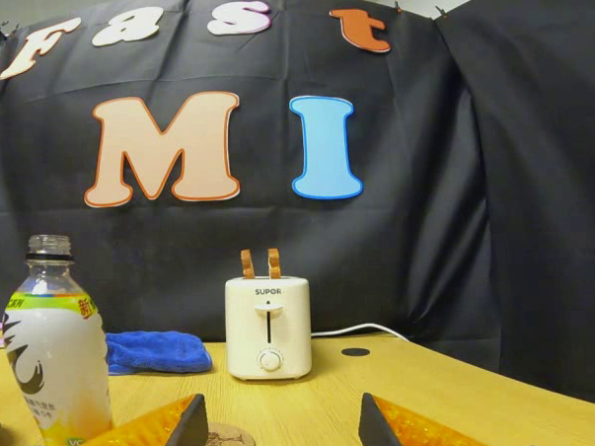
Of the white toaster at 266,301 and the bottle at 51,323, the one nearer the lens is the bottle.
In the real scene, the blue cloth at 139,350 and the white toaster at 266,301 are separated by 24.2cm, point to point.
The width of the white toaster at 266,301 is 12.4cm.
